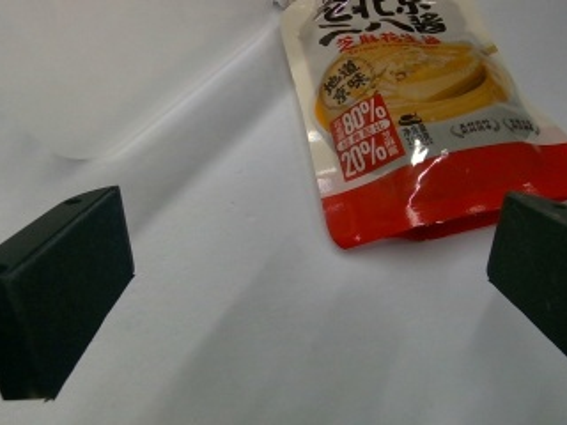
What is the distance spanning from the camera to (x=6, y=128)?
0.639 ft

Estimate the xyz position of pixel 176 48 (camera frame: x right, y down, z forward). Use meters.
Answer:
(-0.046, -0.070, 0.163)

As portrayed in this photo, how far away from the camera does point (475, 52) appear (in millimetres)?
160

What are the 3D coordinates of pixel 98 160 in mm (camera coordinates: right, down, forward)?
(-85, -24, 175)

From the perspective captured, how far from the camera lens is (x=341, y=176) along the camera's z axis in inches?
5.63

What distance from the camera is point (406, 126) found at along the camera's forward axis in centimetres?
13.6

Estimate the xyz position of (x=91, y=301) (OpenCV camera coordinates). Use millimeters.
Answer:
(-38, 18, 75)

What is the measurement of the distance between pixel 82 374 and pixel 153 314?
0.030 metres

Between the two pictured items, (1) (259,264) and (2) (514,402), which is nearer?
(2) (514,402)

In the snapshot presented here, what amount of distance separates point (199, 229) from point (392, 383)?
0.287 ft

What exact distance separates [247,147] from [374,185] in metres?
0.061

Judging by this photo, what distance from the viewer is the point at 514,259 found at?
82 mm

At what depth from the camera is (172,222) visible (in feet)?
0.507

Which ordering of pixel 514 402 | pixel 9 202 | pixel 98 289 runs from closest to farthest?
1. pixel 98 289
2. pixel 514 402
3. pixel 9 202

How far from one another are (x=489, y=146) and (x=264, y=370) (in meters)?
0.105

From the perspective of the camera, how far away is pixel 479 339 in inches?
4.71

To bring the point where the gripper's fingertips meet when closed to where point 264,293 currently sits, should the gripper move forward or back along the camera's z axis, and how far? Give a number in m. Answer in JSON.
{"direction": "forward", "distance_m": 0.024}

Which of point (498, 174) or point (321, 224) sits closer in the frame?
point (498, 174)

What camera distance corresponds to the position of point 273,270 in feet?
0.458

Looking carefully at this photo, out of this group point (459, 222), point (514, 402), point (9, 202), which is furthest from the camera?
point (9, 202)

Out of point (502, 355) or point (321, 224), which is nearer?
point (502, 355)

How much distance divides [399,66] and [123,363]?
0.493 ft

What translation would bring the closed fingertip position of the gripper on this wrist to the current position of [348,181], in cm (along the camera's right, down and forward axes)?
(1.4, -1.3, 2.9)

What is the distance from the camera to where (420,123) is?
0.136 meters

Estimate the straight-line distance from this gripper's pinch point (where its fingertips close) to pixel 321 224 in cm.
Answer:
3.4

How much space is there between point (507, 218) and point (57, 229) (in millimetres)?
91

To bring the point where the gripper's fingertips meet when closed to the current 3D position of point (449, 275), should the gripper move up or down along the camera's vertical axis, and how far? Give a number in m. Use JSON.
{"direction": "down", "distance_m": 0.019}
